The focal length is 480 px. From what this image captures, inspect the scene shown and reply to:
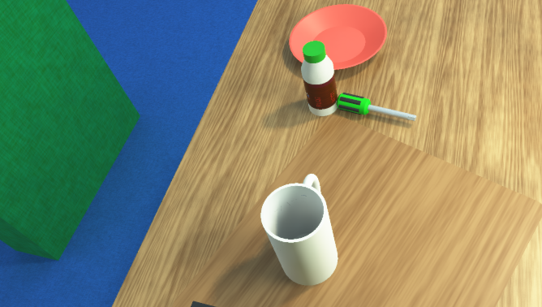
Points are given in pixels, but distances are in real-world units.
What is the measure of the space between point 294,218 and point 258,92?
0.270 m

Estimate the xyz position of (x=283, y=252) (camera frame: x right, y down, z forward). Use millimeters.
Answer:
(13, 102, 498)

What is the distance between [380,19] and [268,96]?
0.730 feet

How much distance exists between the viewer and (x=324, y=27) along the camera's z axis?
81.5cm

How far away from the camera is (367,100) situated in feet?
2.221

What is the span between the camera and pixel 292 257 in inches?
19.69

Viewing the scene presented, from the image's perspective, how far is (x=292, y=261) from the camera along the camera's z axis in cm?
50.9

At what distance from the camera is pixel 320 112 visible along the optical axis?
0.702 meters

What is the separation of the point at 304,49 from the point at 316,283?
0.978 feet

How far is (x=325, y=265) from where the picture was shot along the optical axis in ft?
1.756

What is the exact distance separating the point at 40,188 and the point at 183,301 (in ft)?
4.199

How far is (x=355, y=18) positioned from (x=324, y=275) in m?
0.453

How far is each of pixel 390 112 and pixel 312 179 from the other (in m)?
0.198

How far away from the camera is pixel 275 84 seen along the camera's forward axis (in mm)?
767

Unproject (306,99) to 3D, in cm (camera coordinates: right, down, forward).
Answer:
(5.4, -8.3, 73.4)

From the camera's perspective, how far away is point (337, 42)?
0.789m

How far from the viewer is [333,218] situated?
604mm

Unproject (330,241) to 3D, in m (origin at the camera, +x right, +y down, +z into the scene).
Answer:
(0.064, 0.094, 0.517)
